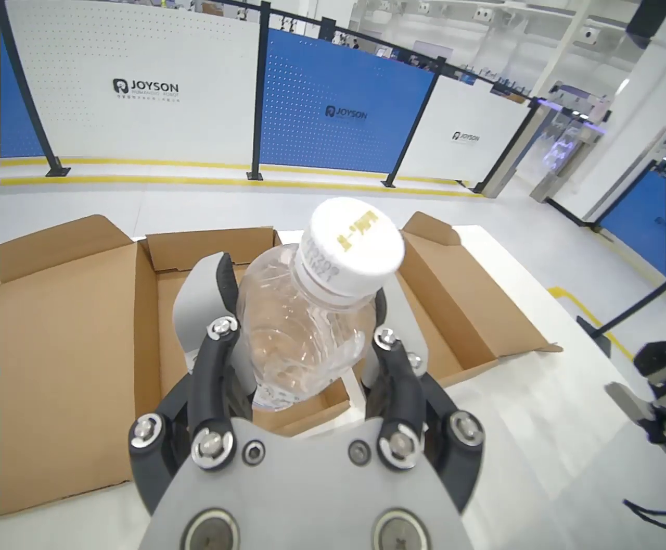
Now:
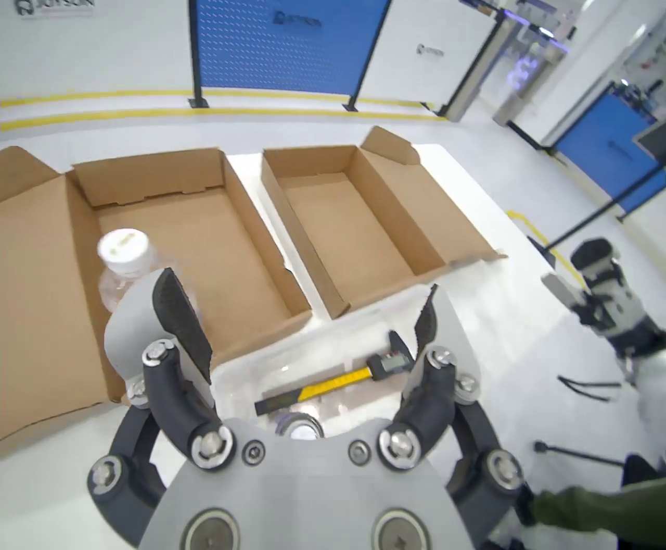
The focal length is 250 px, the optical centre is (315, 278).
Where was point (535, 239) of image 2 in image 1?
[585, 319]
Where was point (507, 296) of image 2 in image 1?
[564, 395]
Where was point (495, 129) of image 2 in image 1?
[533, 205]
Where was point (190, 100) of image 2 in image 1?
[248, 173]
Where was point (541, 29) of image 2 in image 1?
[575, 112]
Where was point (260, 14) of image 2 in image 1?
[315, 108]
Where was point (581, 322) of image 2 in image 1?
[650, 439]
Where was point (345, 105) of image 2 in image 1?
[384, 182]
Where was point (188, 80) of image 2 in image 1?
[248, 157]
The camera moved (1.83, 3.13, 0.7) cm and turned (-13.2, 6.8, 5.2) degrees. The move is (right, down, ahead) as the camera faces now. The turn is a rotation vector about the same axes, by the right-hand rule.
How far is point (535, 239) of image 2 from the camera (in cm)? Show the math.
Same point in image 1: (585, 319)
Lens distortion: too large to triangulate
Estimated depth ≈ 224.0 cm
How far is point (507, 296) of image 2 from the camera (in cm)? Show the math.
Same point in image 1: (564, 395)
Lens distortion: too large to triangulate
Estimated depth ≈ 52.2 cm
